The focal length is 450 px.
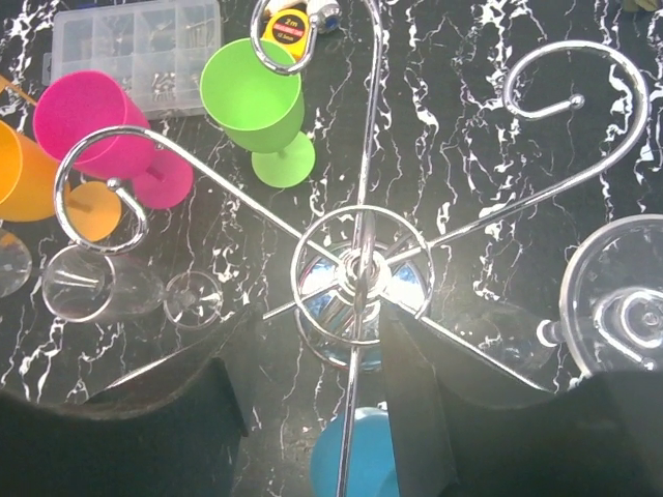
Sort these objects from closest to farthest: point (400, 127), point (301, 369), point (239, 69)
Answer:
point (239, 69)
point (301, 369)
point (400, 127)

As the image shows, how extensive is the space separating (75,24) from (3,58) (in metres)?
0.130

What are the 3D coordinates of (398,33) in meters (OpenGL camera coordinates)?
(0.081, 0.262, -0.549)

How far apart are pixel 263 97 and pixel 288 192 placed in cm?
13.0

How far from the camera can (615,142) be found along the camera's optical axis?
507 millimetres

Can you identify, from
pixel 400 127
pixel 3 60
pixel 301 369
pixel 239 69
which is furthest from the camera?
pixel 3 60

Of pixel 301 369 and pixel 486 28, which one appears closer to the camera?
pixel 301 369

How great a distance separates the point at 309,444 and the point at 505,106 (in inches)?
17.23

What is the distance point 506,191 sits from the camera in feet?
1.662

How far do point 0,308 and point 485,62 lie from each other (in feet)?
2.120

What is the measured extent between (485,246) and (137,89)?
1.434 ft

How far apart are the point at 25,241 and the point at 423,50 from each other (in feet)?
1.753

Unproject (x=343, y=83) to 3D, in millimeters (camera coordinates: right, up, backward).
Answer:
(14, 199, -542)

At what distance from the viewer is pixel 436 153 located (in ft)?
1.704

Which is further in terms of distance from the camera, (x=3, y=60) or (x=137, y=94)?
(x=3, y=60)

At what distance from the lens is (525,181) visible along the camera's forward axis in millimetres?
507

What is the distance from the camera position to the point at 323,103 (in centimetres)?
54.0

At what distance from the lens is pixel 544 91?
52.3cm

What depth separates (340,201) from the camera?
518 millimetres

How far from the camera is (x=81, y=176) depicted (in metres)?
0.544

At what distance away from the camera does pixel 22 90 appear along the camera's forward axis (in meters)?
0.570

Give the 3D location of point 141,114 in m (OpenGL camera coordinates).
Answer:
(-0.173, 0.122, -0.406)

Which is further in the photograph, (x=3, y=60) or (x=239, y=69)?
(x=3, y=60)
